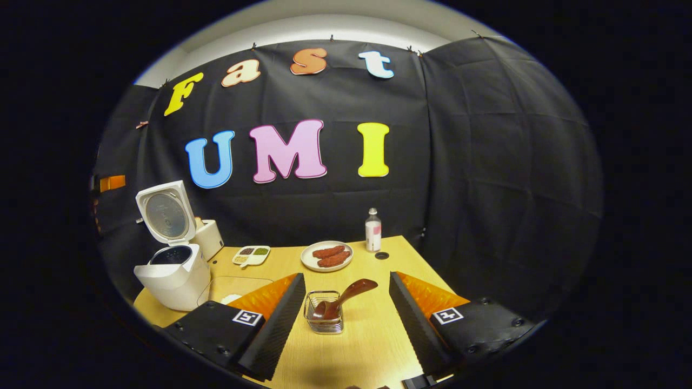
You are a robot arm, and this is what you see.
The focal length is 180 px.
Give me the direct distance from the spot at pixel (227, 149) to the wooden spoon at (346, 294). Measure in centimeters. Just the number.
85.6

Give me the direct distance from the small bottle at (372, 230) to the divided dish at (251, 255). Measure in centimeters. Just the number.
52.5

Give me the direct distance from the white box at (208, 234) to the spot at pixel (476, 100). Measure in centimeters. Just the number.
145.9

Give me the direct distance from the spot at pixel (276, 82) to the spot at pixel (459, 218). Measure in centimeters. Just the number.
121.6

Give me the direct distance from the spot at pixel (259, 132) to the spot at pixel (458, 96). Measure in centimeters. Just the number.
103.7

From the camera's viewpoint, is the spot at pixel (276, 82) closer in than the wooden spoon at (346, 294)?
No

